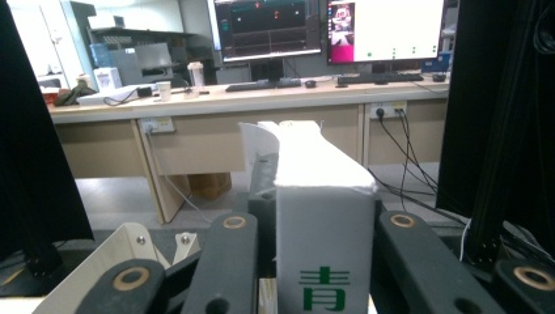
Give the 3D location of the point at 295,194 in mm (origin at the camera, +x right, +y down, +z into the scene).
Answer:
(4, 9, 68)

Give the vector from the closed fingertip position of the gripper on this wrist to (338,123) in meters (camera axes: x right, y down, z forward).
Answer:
(0.298, -0.178, 1.322)

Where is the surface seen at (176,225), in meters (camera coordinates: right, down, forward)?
(-0.615, 0.413, 1.725)

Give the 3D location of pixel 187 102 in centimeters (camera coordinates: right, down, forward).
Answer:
(-45.3, -27.8, 144.0)

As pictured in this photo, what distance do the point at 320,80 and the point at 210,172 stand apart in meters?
0.839

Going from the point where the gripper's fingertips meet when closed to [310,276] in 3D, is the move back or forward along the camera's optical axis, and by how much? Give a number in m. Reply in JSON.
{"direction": "back", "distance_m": 0.041}

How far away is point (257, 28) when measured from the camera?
1.657m

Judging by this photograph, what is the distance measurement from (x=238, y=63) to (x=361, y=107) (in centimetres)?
81.4

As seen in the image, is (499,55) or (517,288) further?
(499,55)

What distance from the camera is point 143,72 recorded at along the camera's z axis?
14.440ft

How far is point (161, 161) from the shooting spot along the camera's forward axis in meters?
1.592

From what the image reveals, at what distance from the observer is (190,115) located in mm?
1463

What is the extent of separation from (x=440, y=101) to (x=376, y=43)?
49.7 centimetres

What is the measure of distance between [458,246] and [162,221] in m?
1.609

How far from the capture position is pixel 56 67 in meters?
3.786

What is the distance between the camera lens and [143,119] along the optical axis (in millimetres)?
1484

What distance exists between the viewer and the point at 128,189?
2223 millimetres

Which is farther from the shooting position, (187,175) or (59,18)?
(59,18)

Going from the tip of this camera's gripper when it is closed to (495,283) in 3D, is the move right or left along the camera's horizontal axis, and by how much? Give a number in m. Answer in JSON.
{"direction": "right", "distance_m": 0.036}

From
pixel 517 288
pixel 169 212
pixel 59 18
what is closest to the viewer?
pixel 517 288

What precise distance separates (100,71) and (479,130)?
13.304 ft

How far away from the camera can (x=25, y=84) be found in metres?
1.116

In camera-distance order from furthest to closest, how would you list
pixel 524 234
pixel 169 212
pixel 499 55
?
pixel 169 212 > pixel 524 234 > pixel 499 55

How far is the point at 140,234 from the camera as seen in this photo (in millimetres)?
296

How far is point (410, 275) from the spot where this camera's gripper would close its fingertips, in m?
0.061

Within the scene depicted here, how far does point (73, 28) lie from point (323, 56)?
3.908 m
